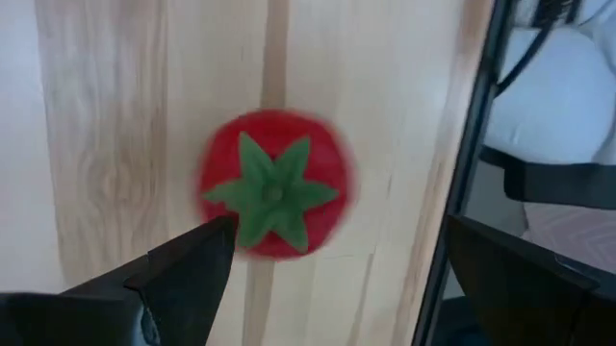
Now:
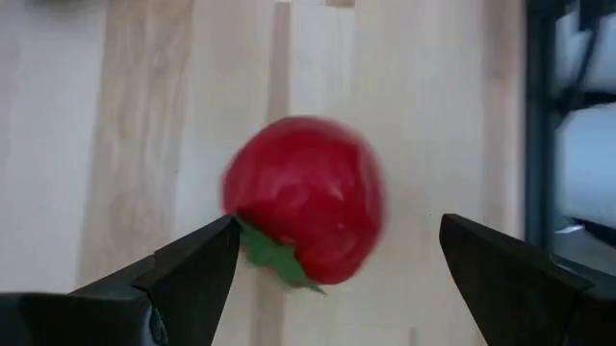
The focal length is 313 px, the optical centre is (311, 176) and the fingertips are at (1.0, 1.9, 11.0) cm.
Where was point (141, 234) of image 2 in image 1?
[130, 199]
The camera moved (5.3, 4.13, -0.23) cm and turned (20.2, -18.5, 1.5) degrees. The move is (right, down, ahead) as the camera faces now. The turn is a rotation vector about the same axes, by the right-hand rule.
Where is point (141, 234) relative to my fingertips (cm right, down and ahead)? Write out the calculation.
Same point in image 1: (130, 199)
Lens distortion: small
Without the rotation = (130, 199) rotated by (-20.2, 18.5, -1.5) degrees = (240, 312)
Parallax in x = 240 - 141 = 99 px
Pixels from centre = 240 - 311 = -71 px
Depth = (focal length · move right - pixels from centre · move ahead) / parallax = (313 · 5.3 - (-71) · (-0.23)) / 99 = (1658.9 - 16.33) / 99 = 1642.57 / 99 = 16.6 cm
Right of the camera = (x - centre x) · depth / focal length = (141 - 311) · 16.6 / 313 = -9.0 cm
Down from the camera = (y - centre y) · depth / focal length = (234 - 176) · 16.6 / 313 = 3.1 cm
From the fingertips = (right, down, depth) - fingertips = (-9.0, 3.1, 16.6) - (1.0, 1.9, 11.0) = (-10.0, 1.2, 5.6) cm
Between the fingers? no
